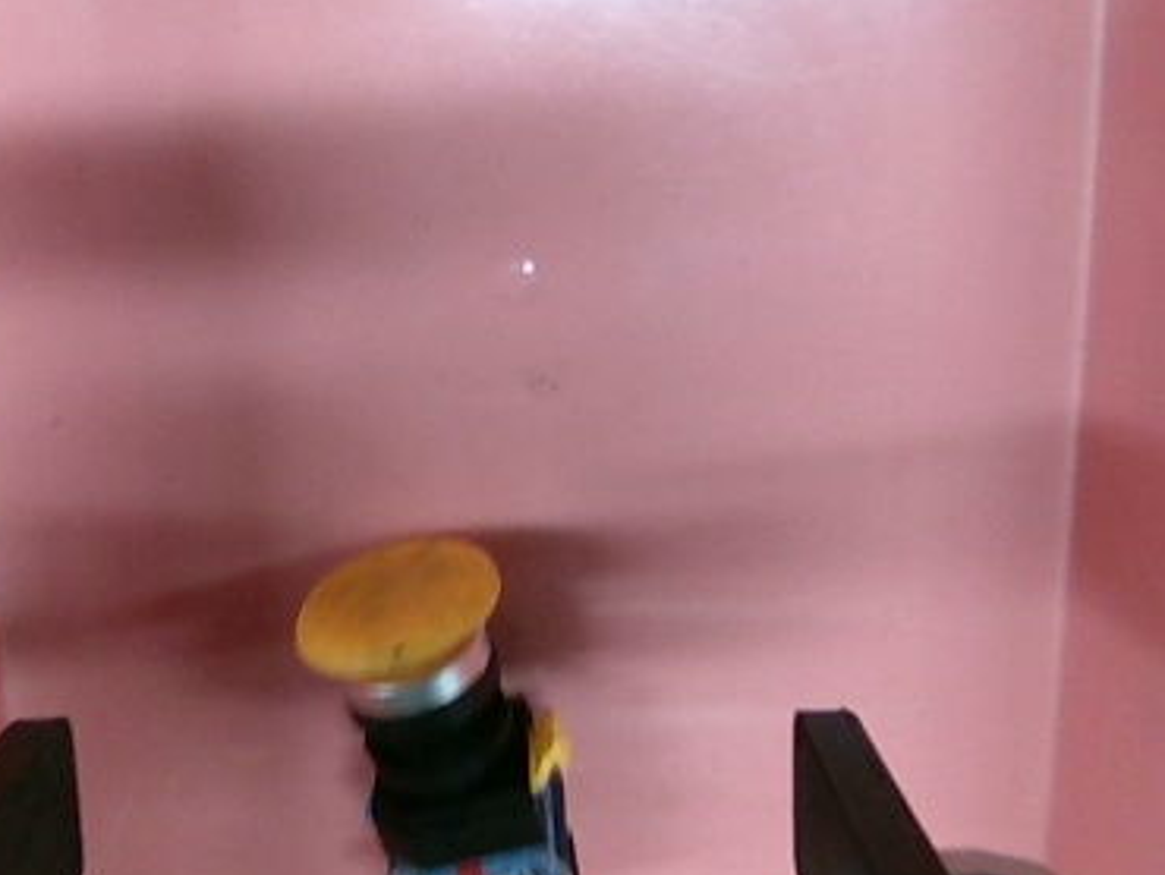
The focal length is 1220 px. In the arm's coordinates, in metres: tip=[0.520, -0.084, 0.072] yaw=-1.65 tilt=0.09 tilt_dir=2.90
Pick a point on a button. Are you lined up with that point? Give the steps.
Button: pixel (432, 779)
Where the gripper would land: (463, 520)
Gap right in the picture ≈ -0.005 m
Gap up in the picture ≈ -0.039 m
Picture right, in the arm's axes = (cos(yaw), sin(yaw)) = (cos(-1.65), sin(-1.65)) = (-0.079, -0.997)
Picture up, in the arm's axes = (-sin(yaw), cos(yaw)) = (0.997, -0.079)
Move = gap right × picture right + gap up × picture up = -0.005 × (-0.079, -0.997) + (-0.039) × (0.997, -0.079) = (-0.038, 0.008) m
New position = tip + move = (0.520, -0.084) + (-0.038, 0.008) = (0.482, -0.076) m
Distance to move = √((-0.038)² + 0.008²) = 0.039 m
Lined up (within 0.02 m)? 0.039 ≥ 0.02, so no
